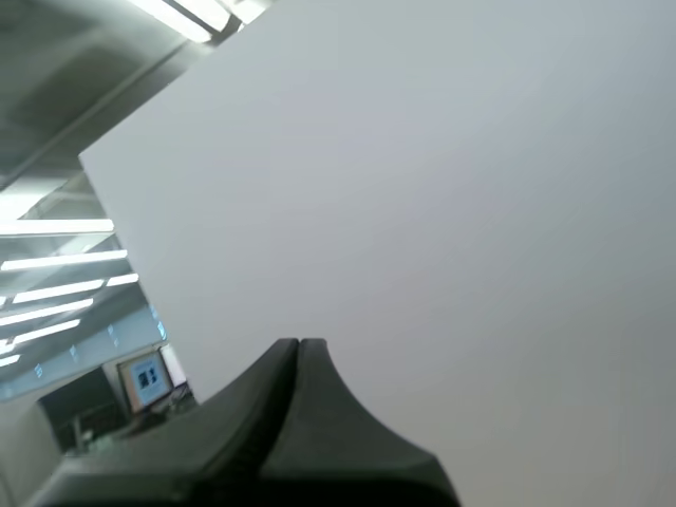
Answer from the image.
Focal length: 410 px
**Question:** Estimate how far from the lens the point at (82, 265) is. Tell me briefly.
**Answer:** 4.32 m from the camera.

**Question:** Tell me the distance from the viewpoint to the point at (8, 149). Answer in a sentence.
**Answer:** Its depth is about 2.91 m.

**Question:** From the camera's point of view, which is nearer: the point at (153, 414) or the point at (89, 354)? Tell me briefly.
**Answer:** The point at (153, 414), it seems.

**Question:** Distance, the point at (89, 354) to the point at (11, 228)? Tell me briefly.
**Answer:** Around 1.47 m.

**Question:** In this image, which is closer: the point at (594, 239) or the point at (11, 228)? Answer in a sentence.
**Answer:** That's the point at (594, 239).

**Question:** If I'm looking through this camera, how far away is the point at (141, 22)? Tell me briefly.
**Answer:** 2.54 m from the camera.

